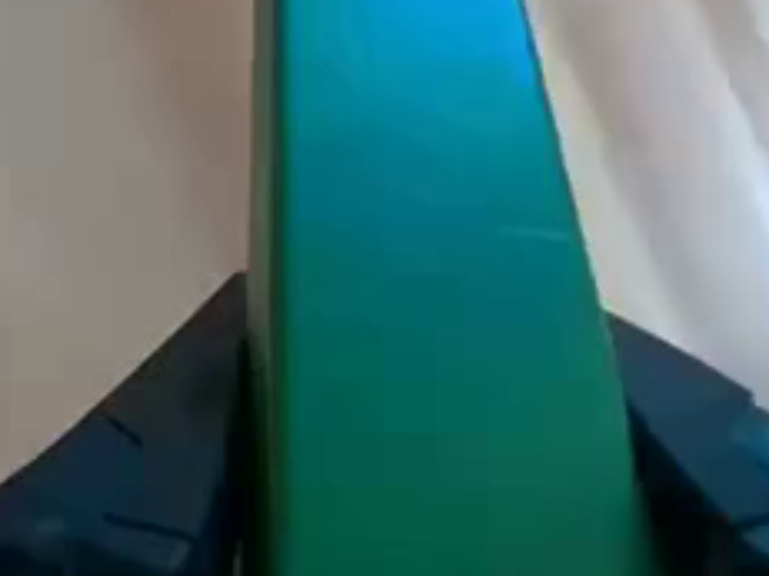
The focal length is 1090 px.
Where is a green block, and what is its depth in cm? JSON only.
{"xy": [457, 547], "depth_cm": 6.4}
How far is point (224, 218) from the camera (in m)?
0.201
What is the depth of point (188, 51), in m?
0.206
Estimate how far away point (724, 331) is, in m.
0.237
